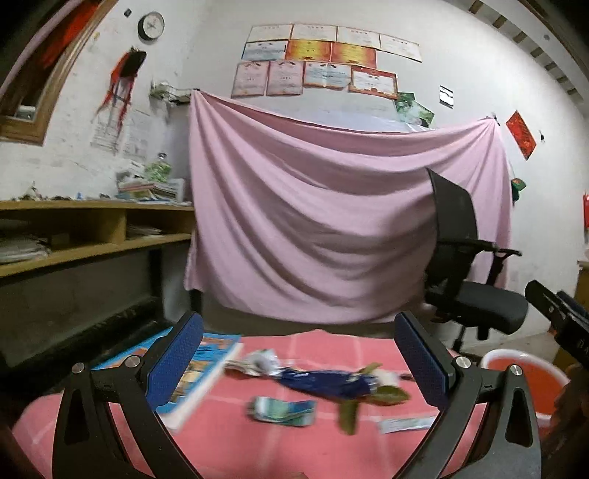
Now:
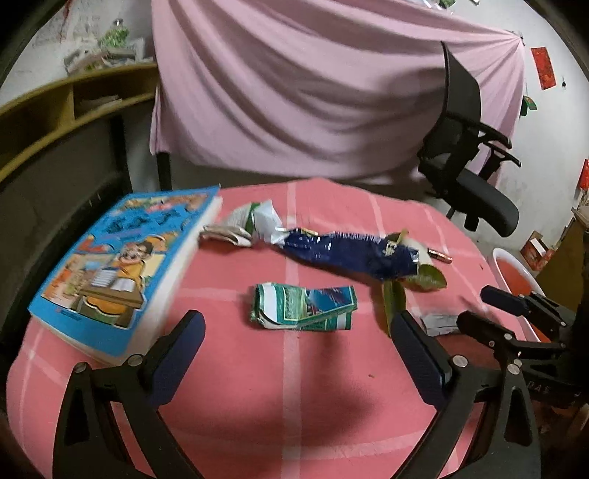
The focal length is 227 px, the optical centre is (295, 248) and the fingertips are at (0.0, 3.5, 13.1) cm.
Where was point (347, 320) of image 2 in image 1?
[310, 419]
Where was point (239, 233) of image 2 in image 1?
[251, 367]
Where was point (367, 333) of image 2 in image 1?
[328, 430]
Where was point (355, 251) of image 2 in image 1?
[326, 381]
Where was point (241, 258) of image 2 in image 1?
[250, 382]
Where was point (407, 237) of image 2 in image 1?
[377, 368]
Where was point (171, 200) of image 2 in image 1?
[206, 340]
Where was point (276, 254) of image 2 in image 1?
[274, 381]
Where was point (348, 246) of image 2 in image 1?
[322, 378]
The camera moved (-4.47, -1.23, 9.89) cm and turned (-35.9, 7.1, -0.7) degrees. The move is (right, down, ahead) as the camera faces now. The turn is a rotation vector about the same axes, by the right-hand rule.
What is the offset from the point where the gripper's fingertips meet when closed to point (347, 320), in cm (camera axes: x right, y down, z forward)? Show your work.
Match in image 1: (310, 419)
Lens distortion: too large to triangulate
Depth by eye ≈ 13.1 cm
Right of the camera ≈ 3.2 cm
Down from the camera ≈ 4.3 cm
Offset = (right, down, depth) - fingertips = (3.2, 4.3, 13.1) - (0.0, 3.5, 13.1) = (3.2, 0.8, 0.0) cm
Between the fingers? maybe
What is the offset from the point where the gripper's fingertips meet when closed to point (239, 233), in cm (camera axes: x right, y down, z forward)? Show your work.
Match in image 1: (251, 367)
Lens distortion: too large to triangulate
Depth by eye ≈ 17.3 cm
Right of the camera = (x - centre x) × depth / focal length = (239 - 295) × 17.3 / 227 = -4.3 cm
Down from the camera = (y - centre y) × depth / focal length = (233 - 248) × 17.3 / 227 = -1.1 cm
Offset = (right, down, depth) - fingertips = (-4.3, -1.1, 17.3) - (0.0, 3.5, 13.1) = (-4.3, -4.6, 4.2) cm
Between the fingers? no
